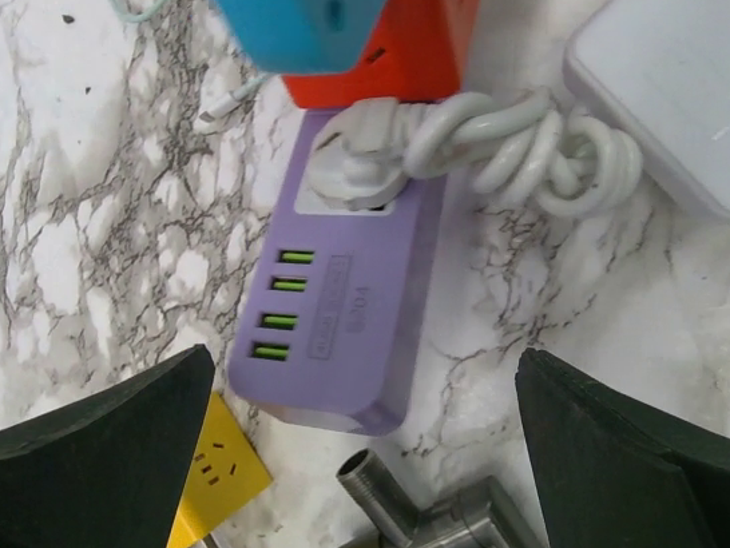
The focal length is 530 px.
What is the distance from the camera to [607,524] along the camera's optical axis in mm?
86

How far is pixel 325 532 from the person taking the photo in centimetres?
26.3

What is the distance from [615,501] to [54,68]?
353mm

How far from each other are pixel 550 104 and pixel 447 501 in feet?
0.543

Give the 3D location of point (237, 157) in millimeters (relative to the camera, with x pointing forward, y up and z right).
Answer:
(268, 58, -64)

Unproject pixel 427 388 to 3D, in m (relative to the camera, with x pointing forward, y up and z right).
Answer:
(0.238, -0.053, 0.029)

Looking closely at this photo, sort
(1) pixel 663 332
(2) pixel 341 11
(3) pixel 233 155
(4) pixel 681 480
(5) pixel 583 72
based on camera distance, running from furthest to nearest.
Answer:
(3) pixel 233 155
(1) pixel 663 332
(5) pixel 583 72
(2) pixel 341 11
(4) pixel 681 480

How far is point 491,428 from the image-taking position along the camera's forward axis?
8.96 inches

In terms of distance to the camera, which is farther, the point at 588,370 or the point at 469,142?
the point at 588,370

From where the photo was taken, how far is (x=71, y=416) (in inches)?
3.79

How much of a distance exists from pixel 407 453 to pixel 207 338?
0.122 metres

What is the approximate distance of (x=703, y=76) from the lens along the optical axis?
0.502 ft

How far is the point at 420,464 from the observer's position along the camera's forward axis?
241mm

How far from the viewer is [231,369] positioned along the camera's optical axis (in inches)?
5.86

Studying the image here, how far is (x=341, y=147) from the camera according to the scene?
15.2 cm

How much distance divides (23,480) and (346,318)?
8.6 centimetres

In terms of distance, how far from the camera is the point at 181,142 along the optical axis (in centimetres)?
28.1

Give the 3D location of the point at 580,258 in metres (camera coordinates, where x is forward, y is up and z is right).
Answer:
(0.210, 0.006, 0.088)

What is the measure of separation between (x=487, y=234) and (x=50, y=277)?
0.264 m

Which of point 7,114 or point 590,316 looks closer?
point 590,316

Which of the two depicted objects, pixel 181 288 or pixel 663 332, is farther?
pixel 181 288

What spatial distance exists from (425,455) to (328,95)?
0.533 feet

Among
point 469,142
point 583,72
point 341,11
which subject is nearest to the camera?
point 341,11
